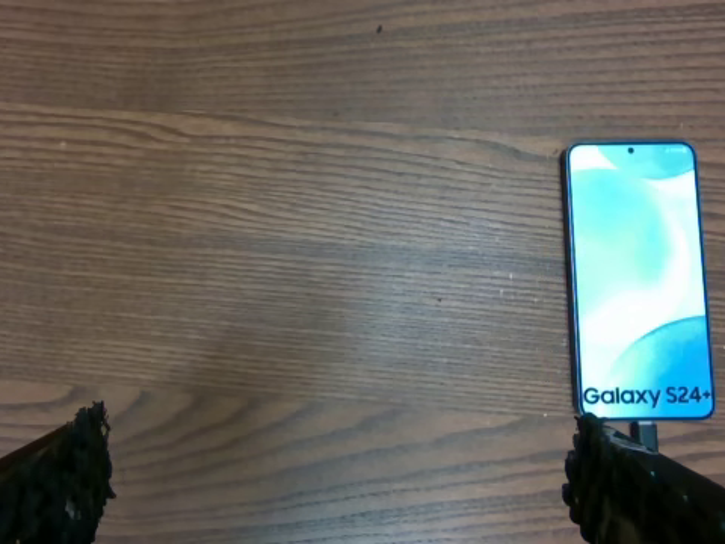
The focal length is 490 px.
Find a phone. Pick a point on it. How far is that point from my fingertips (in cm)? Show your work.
Where the fingertips would meet: pixel (340, 446), depth ~ 9.5 cm
Phone: pixel (635, 239), depth ~ 27.8 cm
Forward = object depth - fingertip depth = 27.8 - 9.5 = 18.3 cm
Right of the fingertips ~ 16.6 cm
Down from the fingertips ~ -5.3 cm
Distance = sqrt(forward**2 + right**2 + down**2) = sqrt(18.3**2 + 16.6**2 + (-5.3)**2) = 25.3 cm
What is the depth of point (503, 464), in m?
0.27
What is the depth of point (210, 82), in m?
0.29
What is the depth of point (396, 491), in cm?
27.1
